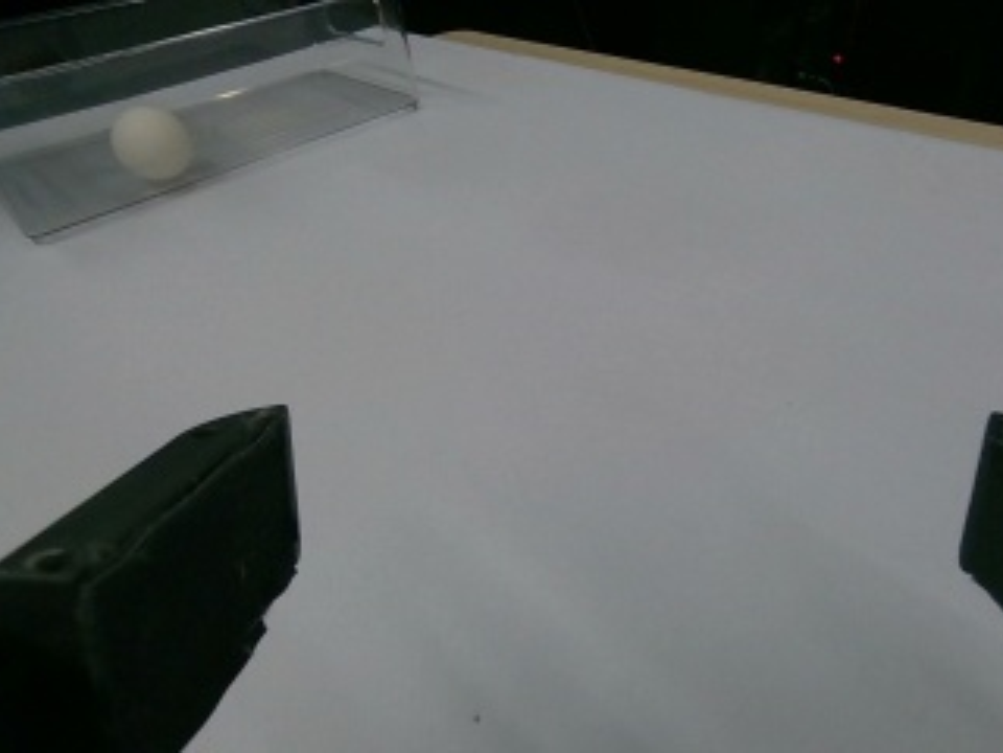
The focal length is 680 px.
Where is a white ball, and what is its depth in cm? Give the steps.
Pixel: (148, 136)
Endpoints: (127, 168), (176, 119)
Apparent size = √((176 - 127)² + (168 - 119)²) = 69 px
Physical size ≈ 3.8 cm
Depth = focal length · physical size / apparent size = 680 · 3.8 / 69 = 37.4 cm
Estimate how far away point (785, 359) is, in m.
0.244
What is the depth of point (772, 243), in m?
0.307
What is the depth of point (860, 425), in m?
0.217
